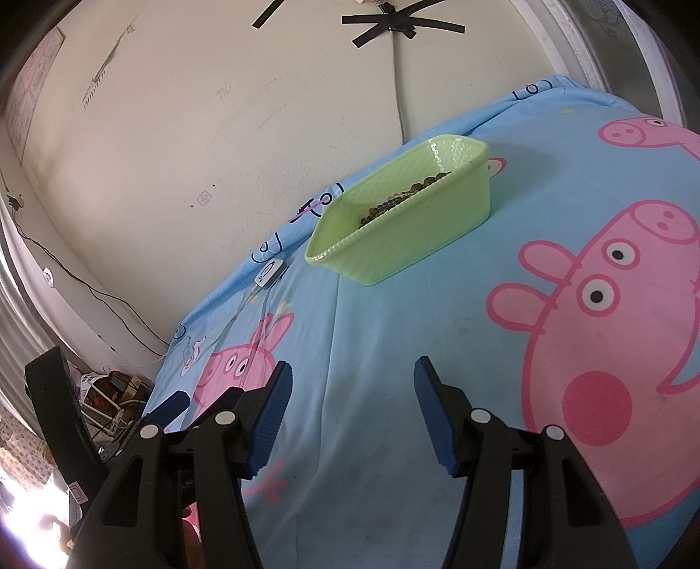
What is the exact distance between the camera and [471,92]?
32.8 centimetres

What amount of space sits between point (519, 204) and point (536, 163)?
7.6cm

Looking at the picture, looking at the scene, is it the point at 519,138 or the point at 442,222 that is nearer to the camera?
the point at 442,222

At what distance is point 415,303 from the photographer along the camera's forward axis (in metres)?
0.181

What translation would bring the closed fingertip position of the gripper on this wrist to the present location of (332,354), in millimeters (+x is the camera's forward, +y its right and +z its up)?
(73, -16, -5)

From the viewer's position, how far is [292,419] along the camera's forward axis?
17.8 cm

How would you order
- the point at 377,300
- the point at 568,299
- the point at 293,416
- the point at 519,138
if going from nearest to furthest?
the point at 568,299
the point at 293,416
the point at 377,300
the point at 519,138

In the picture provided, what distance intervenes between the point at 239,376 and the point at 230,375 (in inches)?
1.16

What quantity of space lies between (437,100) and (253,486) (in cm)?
55.7

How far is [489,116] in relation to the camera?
31.7 cm

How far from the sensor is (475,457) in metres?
0.061

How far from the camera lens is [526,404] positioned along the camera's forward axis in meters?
0.090

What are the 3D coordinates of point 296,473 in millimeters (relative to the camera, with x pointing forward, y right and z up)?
(139, -34, -107)

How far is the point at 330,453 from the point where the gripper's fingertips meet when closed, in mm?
54

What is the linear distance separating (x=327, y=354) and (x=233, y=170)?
16.93 inches

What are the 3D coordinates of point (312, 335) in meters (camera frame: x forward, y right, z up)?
(0.239, -0.035, -0.032)

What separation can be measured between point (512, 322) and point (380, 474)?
0.330 feet

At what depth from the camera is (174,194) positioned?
18.26 inches

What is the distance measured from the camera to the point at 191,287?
2.037 feet

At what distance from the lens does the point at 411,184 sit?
299 mm

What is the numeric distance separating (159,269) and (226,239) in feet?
0.839

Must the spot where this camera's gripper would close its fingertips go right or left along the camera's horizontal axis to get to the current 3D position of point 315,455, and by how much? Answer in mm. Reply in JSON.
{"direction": "left", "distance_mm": 23}

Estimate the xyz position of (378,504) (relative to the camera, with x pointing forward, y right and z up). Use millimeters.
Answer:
(99, 12, -95)

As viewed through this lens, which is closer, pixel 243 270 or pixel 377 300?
pixel 377 300

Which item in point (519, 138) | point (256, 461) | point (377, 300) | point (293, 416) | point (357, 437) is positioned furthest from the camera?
point (519, 138)

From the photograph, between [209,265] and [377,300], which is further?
[209,265]

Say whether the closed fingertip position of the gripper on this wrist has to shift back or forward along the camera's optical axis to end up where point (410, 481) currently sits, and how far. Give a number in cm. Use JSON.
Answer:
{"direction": "back", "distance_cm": 3.0}
